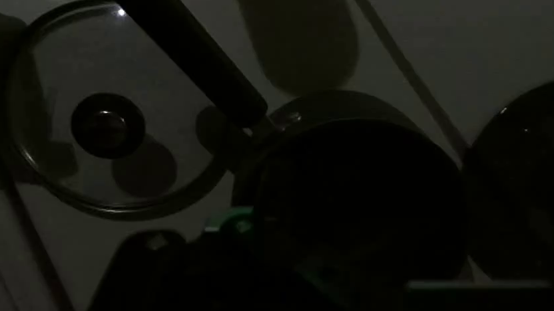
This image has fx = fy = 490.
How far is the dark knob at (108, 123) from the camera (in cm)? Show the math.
True size ≈ 5.2 cm
Edge pixels: (108, 93), (108, 159)
Apparent size = 159 - 93 = 66 px
Distance = focal length * true size / apparent size = 490 * 5.2 / 66 = 38.6 cm
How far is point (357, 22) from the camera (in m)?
0.444
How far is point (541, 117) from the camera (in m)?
0.476
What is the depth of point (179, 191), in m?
0.455
